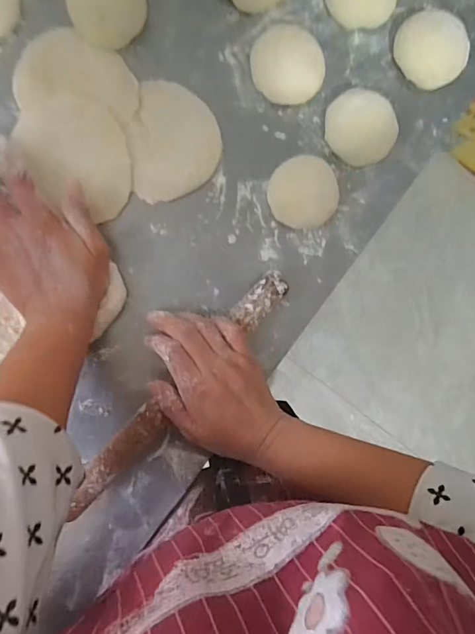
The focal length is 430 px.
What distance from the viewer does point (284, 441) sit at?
368 millimetres

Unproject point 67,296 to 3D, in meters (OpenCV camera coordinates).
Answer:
(-0.140, -0.017, 0.355)

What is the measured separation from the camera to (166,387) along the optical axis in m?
0.372

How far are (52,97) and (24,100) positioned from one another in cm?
2.4

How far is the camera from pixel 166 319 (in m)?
0.382

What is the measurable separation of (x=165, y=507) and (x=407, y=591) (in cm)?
31.8

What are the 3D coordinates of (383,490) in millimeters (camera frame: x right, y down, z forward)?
(116, 138, 343)

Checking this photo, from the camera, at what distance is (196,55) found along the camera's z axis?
1.337ft

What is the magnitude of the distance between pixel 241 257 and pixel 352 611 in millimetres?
317

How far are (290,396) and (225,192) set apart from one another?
924mm

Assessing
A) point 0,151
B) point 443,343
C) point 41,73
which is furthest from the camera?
point 443,343

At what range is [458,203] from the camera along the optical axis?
51.15 inches

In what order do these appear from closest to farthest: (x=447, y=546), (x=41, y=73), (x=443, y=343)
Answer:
(x=447, y=546) → (x=41, y=73) → (x=443, y=343)

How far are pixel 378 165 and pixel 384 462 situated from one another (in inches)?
11.18

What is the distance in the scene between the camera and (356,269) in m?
1.279

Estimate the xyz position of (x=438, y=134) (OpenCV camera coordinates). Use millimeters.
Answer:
(206, -188, 443)

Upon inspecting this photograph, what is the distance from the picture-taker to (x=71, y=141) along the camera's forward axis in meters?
0.380

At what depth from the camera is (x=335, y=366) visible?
50.90 inches

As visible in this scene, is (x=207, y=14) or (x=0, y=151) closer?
(x=0, y=151)

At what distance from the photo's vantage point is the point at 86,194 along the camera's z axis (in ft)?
1.256

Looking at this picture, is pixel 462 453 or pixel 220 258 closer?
pixel 220 258

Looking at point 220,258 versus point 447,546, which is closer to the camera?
point 447,546

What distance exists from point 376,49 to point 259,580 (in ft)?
1.527
